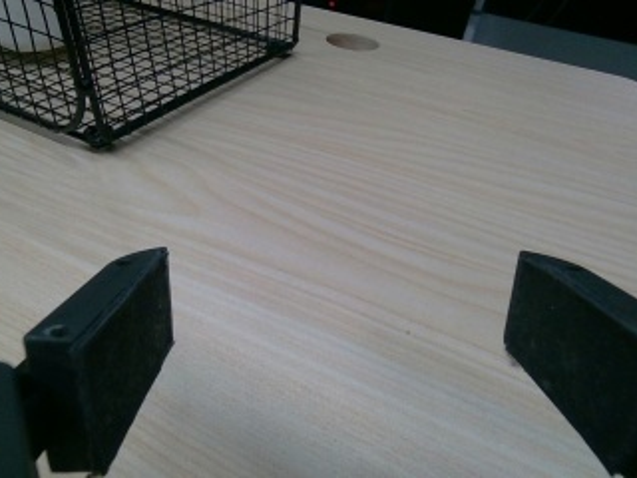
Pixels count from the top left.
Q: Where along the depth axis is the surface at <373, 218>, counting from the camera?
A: 20.3 cm
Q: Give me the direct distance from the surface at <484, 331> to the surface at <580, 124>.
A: 21.9 cm
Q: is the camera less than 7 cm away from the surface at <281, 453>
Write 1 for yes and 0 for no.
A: 0
